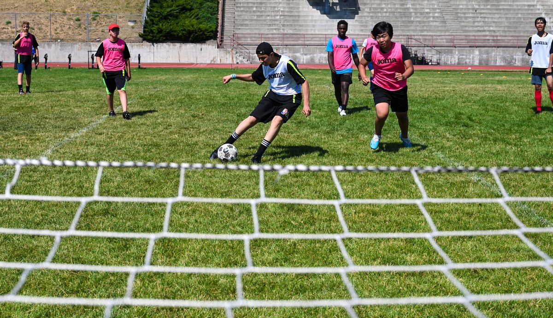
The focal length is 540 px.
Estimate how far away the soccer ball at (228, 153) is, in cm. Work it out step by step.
Endpoints: (216, 153), (238, 153)
Physical size: about 27.8 cm
Apparent size = 238 - 216 = 22 px
Depth = focal length * physical size / apparent size = 540 * 27.8 / 22 = 682.4 cm
